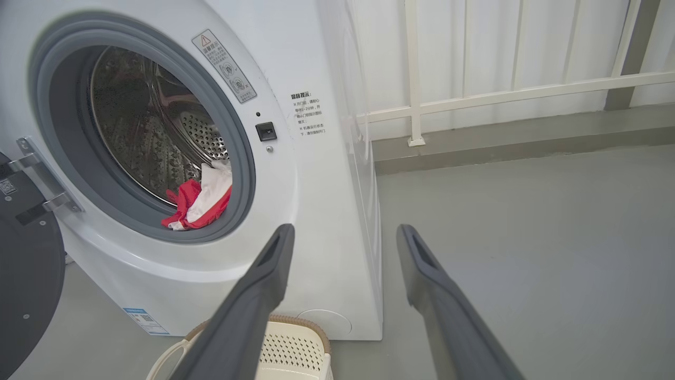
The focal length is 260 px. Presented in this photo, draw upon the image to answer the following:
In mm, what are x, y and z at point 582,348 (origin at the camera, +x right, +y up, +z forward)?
(424, -276, 418)

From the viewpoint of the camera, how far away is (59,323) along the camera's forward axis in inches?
28.53

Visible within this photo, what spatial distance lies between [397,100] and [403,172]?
0.971 ft

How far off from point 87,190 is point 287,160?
353mm

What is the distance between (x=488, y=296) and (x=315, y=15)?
0.604 meters

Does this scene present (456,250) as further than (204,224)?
Yes

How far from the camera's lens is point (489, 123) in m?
1.121

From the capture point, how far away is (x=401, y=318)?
54.2cm

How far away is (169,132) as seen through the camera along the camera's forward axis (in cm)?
62.9

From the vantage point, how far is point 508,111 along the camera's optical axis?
108.2 cm

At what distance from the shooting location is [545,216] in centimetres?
69.8

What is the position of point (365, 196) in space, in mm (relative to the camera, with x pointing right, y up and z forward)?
(45, -13, 409)

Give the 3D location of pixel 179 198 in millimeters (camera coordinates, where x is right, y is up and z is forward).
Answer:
(-288, -19, 466)

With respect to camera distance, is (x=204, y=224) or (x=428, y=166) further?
(x=428, y=166)

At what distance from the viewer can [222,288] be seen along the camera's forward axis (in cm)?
45.8

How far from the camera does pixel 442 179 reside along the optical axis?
0.964 meters

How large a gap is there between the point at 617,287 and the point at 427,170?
649mm

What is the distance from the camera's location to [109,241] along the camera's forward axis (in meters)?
0.457

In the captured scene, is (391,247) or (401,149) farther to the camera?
(401,149)

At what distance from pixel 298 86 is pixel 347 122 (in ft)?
0.233

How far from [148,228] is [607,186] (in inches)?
46.68

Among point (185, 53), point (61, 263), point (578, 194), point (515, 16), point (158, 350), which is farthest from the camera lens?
point (515, 16)

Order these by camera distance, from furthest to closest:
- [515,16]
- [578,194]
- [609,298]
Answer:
[515,16]
[578,194]
[609,298]
